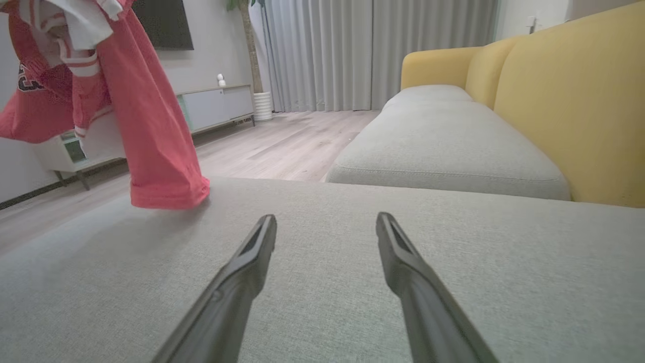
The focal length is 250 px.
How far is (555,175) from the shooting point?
524 millimetres

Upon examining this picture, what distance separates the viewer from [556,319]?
0.183 m

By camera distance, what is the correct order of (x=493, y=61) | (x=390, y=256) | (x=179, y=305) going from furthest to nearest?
(x=493, y=61) > (x=179, y=305) > (x=390, y=256)

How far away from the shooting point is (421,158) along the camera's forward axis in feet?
2.037

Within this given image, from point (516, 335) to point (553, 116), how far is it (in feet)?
2.587

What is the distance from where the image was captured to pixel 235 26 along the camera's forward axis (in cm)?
307.8

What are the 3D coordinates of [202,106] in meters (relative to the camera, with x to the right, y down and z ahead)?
(-1.200, -0.944, 2.461)

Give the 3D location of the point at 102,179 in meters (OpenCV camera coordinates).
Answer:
(-1.682, -0.163, 1.847)

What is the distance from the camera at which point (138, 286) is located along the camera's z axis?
10.16 inches

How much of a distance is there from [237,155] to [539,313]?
215.5 cm

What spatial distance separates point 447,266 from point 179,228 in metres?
0.344

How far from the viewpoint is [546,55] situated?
2.520ft

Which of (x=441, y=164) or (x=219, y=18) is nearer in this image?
(x=441, y=164)

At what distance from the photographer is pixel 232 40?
3.077 meters

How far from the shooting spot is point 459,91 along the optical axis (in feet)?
6.442

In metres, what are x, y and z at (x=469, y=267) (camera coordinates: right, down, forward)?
(0.141, 0.064, 0.236)

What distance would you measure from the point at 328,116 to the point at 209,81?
1.534 meters

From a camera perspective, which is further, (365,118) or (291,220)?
(365,118)

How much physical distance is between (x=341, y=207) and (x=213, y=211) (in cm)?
20.2

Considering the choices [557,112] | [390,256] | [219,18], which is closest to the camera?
[390,256]

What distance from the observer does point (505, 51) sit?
1.290 meters

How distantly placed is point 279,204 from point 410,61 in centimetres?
280.2

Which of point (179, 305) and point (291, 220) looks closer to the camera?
point (179, 305)
